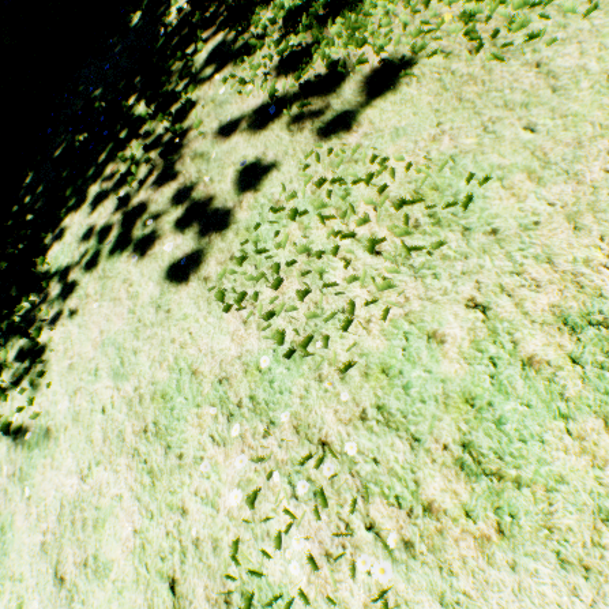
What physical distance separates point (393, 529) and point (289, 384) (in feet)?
3.24

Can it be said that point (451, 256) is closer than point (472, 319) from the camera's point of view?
No

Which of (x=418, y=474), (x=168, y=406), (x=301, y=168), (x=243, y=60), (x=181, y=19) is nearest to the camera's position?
(x=418, y=474)

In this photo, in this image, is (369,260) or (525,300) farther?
(369,260)

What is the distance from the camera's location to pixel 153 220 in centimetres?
439

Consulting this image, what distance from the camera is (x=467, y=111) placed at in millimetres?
2915

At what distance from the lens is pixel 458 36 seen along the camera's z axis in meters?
3.20

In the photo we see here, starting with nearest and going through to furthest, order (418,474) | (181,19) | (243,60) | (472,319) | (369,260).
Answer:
(418,474), (472,319), (369,260), (243,60), (181,19)

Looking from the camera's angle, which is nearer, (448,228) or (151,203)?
(448,228)

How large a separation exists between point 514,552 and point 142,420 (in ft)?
8.43

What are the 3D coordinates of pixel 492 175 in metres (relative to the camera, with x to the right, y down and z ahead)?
(1.09, -0.76, 2.63)

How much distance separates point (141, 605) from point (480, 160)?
3.44m

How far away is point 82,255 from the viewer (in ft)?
16.5

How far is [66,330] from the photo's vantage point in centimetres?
457

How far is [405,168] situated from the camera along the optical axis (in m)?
2.95

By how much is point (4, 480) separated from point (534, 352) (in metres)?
4.75

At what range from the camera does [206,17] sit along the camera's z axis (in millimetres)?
5422

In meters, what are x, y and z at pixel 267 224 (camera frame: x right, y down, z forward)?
(-0.31, -0.66, 3.51)

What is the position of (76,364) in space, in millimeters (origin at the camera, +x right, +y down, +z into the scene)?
(-2260, 589, 4171)

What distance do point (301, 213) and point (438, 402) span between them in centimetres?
174

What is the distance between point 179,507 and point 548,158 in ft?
9.97

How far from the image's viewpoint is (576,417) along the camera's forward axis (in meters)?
1.91

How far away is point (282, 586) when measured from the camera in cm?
228
